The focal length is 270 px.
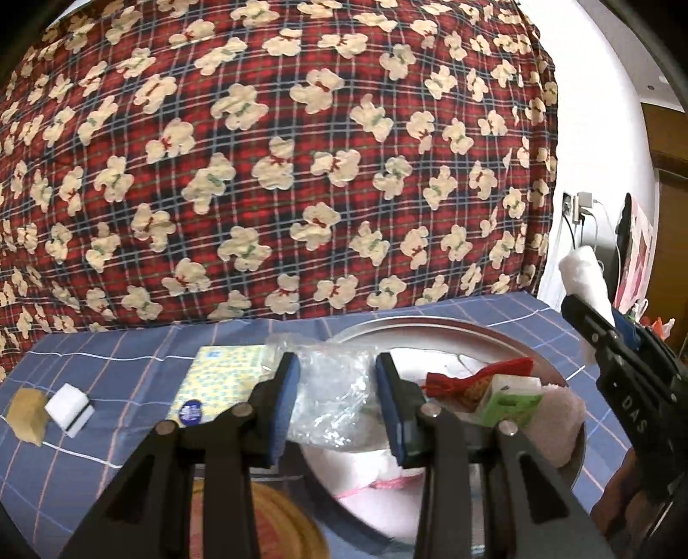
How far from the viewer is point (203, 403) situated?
183 mm

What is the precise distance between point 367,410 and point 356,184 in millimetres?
343

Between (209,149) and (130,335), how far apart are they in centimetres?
32.1

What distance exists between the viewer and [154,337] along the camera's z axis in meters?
0.347

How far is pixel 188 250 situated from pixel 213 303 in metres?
0.094

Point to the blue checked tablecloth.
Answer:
[107,357]

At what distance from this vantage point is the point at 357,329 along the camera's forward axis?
0.965ft

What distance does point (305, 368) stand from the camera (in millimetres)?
119

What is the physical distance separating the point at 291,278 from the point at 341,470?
1.010ft

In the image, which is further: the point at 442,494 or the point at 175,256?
the point at 175,256

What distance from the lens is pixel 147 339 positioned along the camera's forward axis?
339 mm

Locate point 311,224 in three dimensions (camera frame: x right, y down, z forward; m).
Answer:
(-0.038, -0.104, 0.381)

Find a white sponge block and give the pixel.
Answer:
(69,408)

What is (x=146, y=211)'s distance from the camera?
0.946 ft

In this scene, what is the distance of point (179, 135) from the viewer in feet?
0.858

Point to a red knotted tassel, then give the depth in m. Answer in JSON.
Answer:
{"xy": [473, 378], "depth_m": 0.234}

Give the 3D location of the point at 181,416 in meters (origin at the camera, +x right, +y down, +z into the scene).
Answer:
(-0.123, 0.097, 0.166)

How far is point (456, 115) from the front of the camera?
37.3 cm

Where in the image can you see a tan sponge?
(26, 415)

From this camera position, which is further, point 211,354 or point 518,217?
point 518,217

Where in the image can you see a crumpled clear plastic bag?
(331, 387)

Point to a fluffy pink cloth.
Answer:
(559, 423)

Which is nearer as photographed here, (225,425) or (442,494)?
(442,494)
